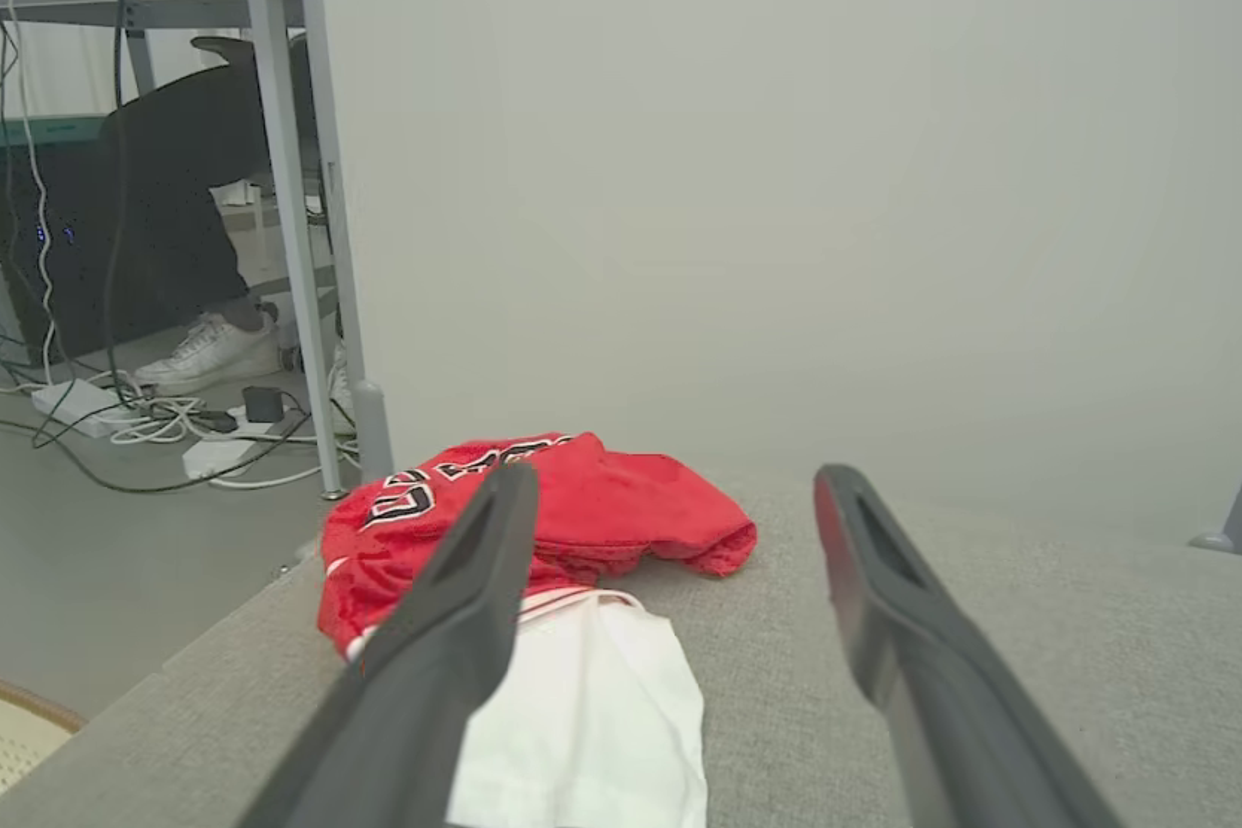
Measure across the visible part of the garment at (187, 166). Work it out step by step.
Real size: about 42.7 cm
Opposite edges: (173, 80), (212, 306)
Apparent size = sqrt((212 - 173)^2 + (306 - 80)^2) = 229 px
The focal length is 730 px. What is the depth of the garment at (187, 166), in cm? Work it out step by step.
Distance = focal length * real size / apparent size = 730 * 42.7 / 229 = 136.1 cm
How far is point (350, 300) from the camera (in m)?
0.88
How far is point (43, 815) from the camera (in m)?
0.24
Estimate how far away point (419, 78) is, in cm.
74.4
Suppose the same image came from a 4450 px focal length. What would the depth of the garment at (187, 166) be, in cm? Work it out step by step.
Distance = focal length * real size / apparent size = 4450 * 42.7 / 229 = 829.8 cm
